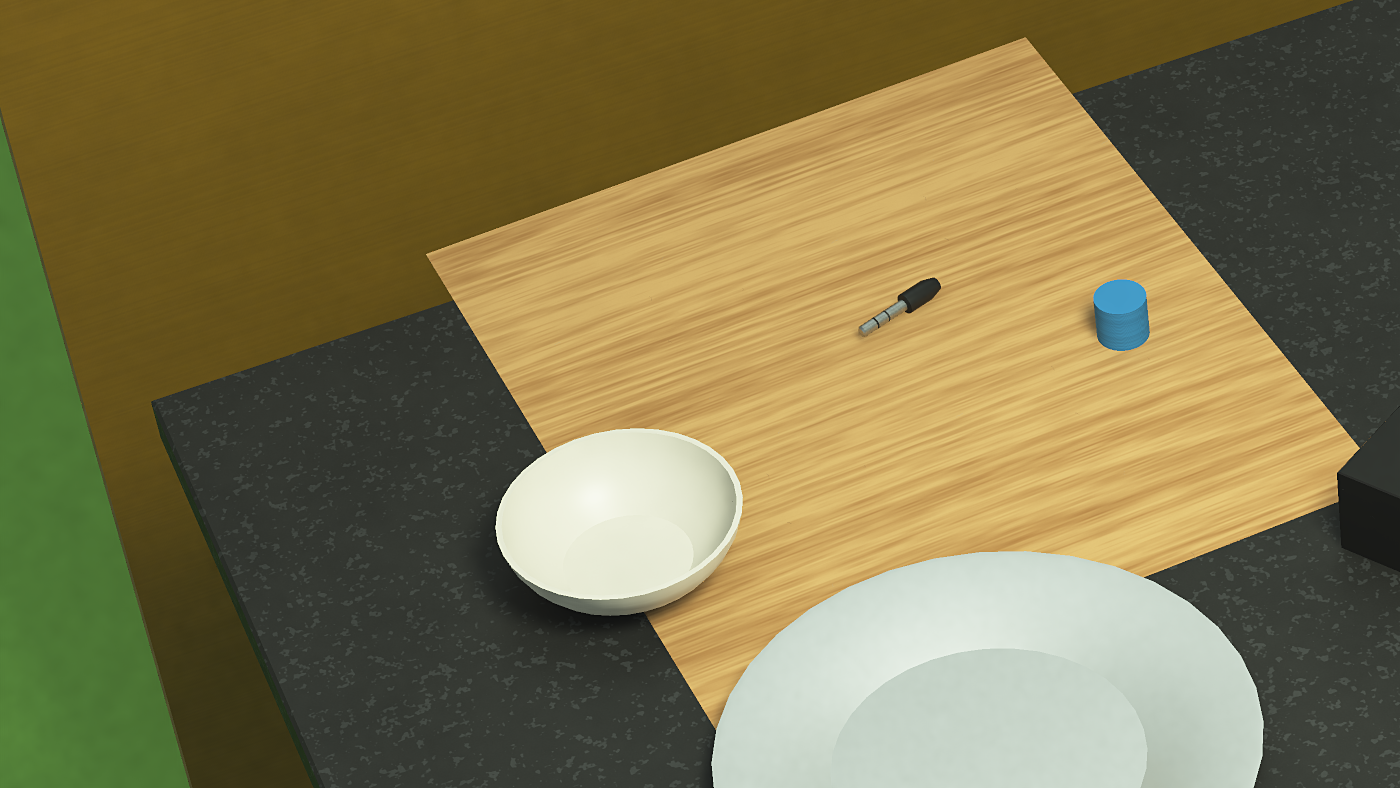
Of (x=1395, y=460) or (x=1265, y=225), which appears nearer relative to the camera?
(x=1395, y=460)

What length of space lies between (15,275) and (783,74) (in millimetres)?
934

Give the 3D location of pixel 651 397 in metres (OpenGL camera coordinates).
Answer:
(-0.025, -0.002, -2.562)

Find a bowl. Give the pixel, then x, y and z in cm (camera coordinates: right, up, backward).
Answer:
(620,520), at (-4.0, -6.3, -248.9)

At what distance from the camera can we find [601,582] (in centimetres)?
245.7

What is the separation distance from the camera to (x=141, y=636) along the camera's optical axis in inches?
135.66

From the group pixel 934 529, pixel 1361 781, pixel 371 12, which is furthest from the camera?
pixel 371 12

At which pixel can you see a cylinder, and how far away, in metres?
[1121,315], 2.526 metres

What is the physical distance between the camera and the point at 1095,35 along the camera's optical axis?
309.5 cm

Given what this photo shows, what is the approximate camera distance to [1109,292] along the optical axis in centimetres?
253.9

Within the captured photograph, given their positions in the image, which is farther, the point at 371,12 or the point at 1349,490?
the point at 371,12

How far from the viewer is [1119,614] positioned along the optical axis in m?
2.382

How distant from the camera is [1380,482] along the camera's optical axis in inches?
93.35

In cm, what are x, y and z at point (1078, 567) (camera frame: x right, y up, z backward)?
(18.3, -8.4, -240.5)

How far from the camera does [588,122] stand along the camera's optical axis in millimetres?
2998

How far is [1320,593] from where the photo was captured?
2.393m

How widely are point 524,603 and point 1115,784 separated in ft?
1.069

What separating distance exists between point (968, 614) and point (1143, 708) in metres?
0.105

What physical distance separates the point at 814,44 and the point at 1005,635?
716 millimetres
